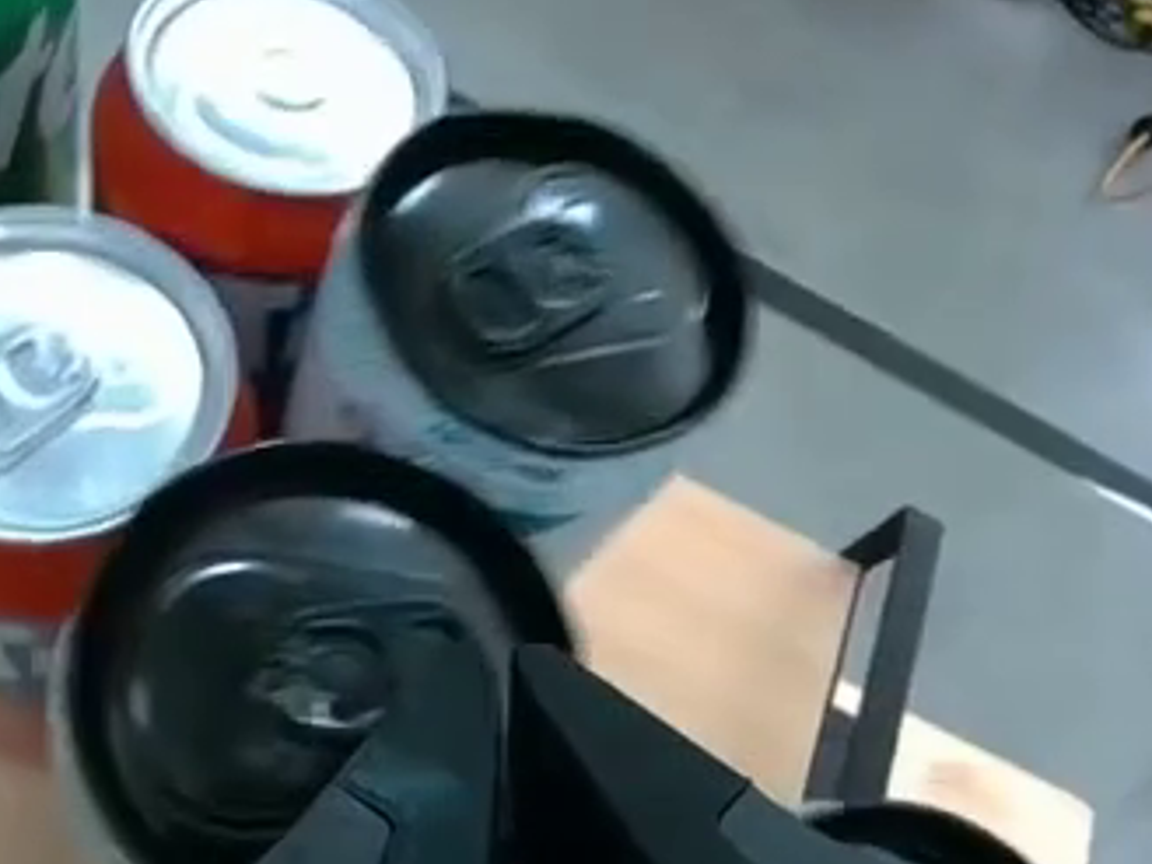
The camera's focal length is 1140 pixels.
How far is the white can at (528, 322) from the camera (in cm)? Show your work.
Physical size: about 5.1 cm
Opposite edges: (341, 229), (707, 412)
Apparent size = sqrt((707 - 341)^2 + (412 - 229)^2) = 409 px
Distance from the camera = focal length * physical size / apparent size = 1140 * 5.1 / 409 = 14.2 cm
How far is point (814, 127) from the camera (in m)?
1.903
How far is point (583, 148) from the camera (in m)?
0.156
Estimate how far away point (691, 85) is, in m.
1.875
